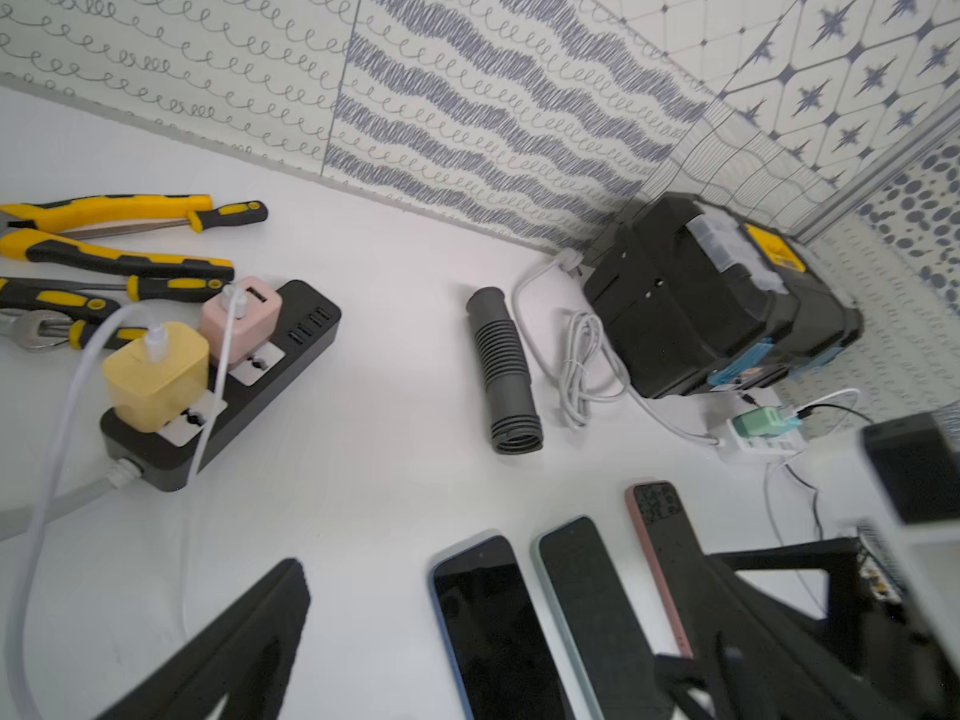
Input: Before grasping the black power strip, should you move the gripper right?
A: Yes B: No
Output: B: No
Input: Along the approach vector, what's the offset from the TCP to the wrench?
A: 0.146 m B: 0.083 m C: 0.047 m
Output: A: 0.146 m
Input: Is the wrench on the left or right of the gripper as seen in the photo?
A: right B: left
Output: B: left
